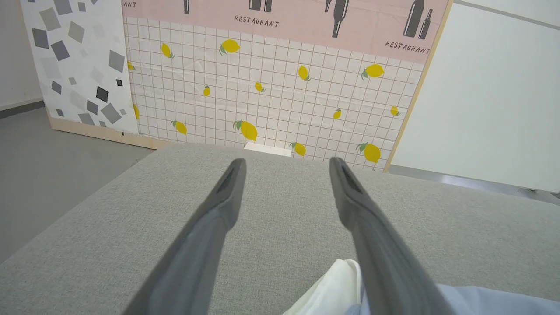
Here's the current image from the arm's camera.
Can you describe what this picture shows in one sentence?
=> Two dark gripper fingers reach over a grey surface with white and blue fabric at the near edge, in front of patterned panels and a plain white one.
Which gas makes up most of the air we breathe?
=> Nitrogen
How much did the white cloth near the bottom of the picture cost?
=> Can't tell from the photo.
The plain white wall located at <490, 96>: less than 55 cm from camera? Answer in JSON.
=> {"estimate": false}
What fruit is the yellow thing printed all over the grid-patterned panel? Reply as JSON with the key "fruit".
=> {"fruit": "lemon"}
